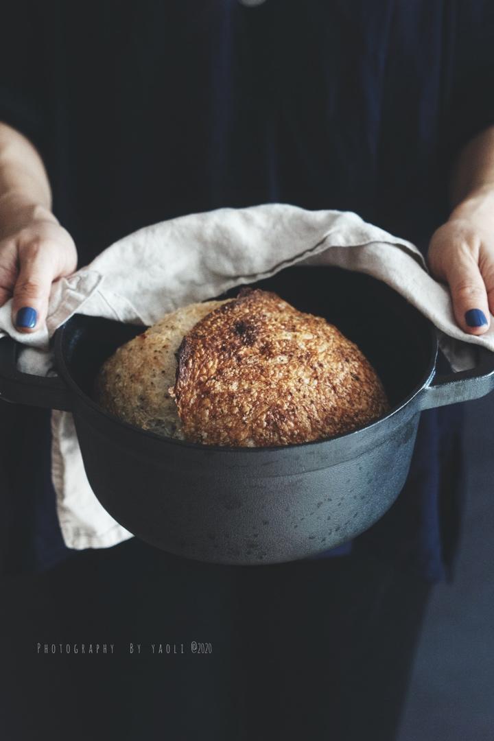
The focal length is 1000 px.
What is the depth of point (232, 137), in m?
0.887
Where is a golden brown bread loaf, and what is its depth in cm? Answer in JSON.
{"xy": [241, 375], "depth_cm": 65.7}
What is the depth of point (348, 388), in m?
0.669
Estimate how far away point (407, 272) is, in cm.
72.0
